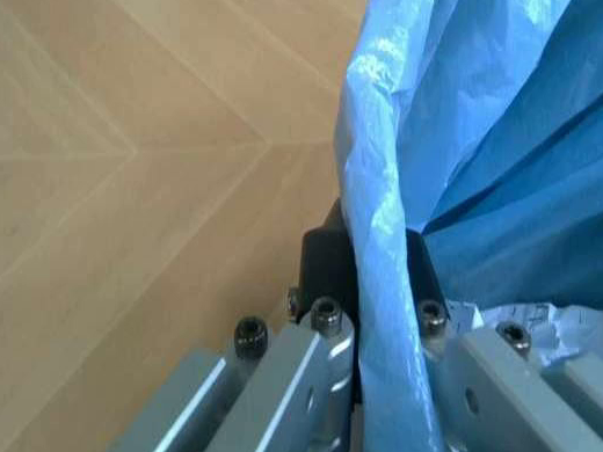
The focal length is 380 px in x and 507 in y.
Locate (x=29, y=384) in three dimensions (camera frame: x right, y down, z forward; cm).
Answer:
(-30.2, 13.2, 43.4)

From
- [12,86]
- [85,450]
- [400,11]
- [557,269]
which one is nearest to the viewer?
[400,11]

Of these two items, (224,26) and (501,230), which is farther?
(224,26)

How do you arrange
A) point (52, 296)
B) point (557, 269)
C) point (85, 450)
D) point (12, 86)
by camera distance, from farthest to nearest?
1. point (12, 86)
2. point (52, 296)
3. point (85, 450)
4. point (557, 269)

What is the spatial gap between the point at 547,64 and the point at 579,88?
1.6 cm

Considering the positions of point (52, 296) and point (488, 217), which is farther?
point (52, 296)

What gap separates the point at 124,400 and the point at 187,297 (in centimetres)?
10.9

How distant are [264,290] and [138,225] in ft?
0.61

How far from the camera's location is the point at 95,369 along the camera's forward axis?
44.3 cm

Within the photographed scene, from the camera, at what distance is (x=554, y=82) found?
0.17 m

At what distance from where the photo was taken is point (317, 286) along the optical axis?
101 millimetres

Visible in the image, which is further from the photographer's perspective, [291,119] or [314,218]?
[291,119]

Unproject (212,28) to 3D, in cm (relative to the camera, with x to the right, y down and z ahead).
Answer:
(-15.9, -26.7, 68.1)

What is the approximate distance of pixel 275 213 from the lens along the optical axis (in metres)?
0.54

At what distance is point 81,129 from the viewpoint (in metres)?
0.58

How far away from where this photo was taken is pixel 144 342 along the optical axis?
45.7cm

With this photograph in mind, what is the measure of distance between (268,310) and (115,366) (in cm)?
18.1

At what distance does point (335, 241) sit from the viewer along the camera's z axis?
0.367 feet

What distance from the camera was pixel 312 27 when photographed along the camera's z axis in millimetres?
697

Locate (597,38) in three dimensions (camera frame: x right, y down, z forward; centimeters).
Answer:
(12.9, -6.1, 15.2)

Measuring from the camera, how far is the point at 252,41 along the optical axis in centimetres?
67.4

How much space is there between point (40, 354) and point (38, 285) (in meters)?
0.07

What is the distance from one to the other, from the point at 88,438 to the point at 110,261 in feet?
0.53
